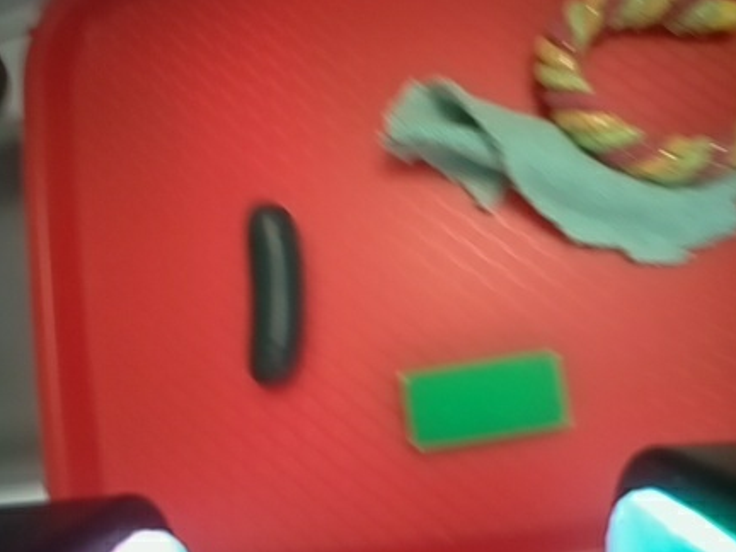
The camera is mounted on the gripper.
Give the depth of the spot at x=585, y=33 relative to the camera.
around 22.8 cm
What's the camera depth reading for the spot at x=46, y=26?
around 26.1 cm
Can you tell how far the spot at x=651, y=345 is from the camera?
around 21.5 cm
Could you tell me how far apart the spot at x=651, y=345 and the spot at x=540, y=4 really are?
around 15.3 cm
In this picture, how far from the camera is the spot at x=162, y=467?
around 23.6 cm
From this vantage point, how far off is the spot at x=692, y=324?
around 21.3 cm
What's the camera's distance to the spot at x=472, y=309?
around 22.7 cm
In three-dimensional space, how far apart are the spot at x=46, y=26 and the spot at x=472, y=309?
around 23.3 cm
